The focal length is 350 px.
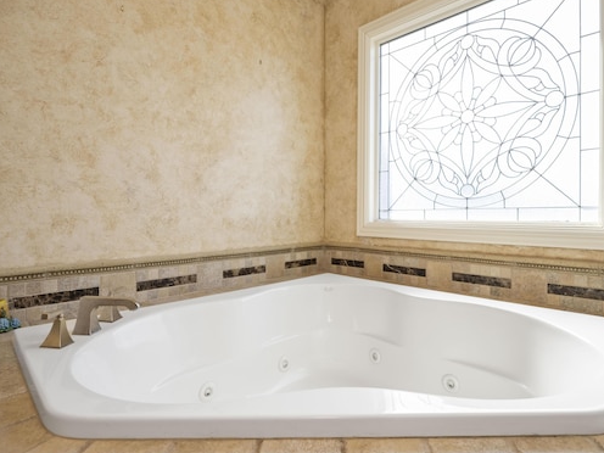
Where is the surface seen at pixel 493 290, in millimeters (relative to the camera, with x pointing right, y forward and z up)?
(938, 1649, -312)

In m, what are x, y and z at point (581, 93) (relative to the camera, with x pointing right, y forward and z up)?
(1.22, 1.44, 0.58)

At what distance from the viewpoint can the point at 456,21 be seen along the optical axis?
188 centimetres

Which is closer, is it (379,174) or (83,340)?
(83,340)

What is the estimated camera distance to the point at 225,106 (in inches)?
77.5

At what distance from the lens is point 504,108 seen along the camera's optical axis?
1.68 metres

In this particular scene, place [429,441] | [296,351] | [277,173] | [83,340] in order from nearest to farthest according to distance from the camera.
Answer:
[429,441]
[83,340]
[296,351]
[277,173]

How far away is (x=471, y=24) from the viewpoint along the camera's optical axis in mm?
1804

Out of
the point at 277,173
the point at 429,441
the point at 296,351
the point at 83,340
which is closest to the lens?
the point at 429,441

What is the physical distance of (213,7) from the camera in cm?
190

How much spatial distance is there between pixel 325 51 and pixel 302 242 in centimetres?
136

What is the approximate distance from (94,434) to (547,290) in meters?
1.67

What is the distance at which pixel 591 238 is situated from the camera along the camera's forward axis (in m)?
1.35

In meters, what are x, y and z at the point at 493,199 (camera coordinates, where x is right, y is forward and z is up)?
(0.98, 1.73, 0.14)

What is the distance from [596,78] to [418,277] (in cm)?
122

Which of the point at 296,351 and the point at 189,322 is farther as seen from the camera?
the point at 296,351

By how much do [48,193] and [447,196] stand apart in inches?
73.3

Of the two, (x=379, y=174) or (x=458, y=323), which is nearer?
(x=458, y=323)

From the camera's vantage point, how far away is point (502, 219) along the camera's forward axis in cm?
168

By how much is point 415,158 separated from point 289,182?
80cm

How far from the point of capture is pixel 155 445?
2.20 feet

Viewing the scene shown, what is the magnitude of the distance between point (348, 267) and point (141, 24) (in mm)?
1713

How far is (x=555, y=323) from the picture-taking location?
1.22 metres
